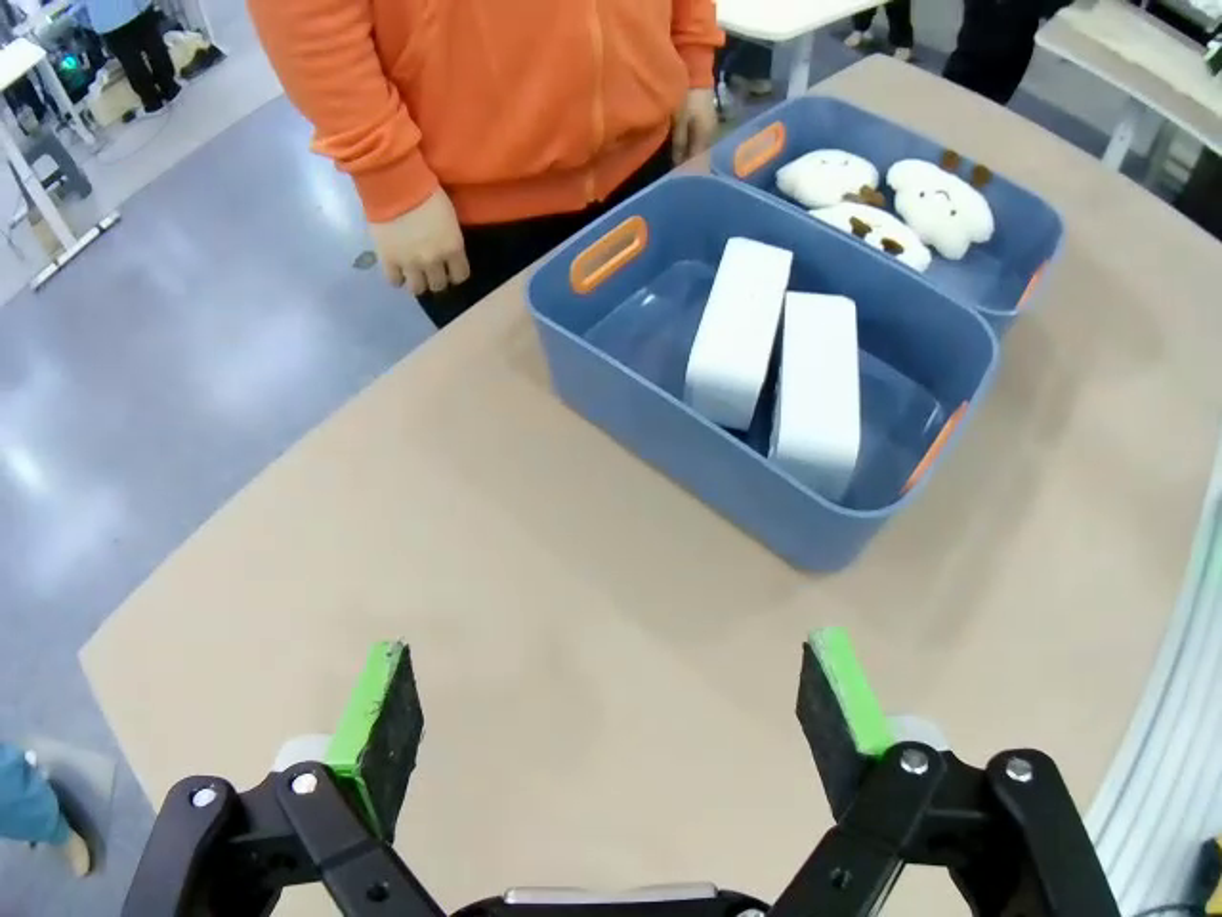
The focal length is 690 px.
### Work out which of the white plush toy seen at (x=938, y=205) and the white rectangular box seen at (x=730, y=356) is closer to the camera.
The white rectangular box

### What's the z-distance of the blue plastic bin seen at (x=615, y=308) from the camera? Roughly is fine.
538 mm

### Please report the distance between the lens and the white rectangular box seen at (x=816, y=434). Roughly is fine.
382 mm

